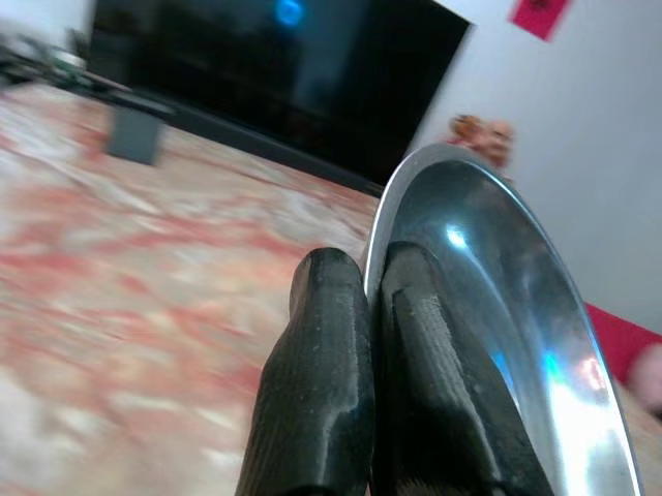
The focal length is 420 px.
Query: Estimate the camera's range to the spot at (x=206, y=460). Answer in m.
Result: About 0.237 m
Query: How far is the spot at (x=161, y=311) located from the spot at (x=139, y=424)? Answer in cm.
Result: About 10.5 cm
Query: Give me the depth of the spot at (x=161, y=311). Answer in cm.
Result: About 32.8 cm
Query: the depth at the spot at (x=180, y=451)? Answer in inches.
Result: About 9.3 in
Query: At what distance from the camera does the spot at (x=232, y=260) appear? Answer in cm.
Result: About 43.9 cm
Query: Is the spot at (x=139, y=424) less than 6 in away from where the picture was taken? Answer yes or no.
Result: No
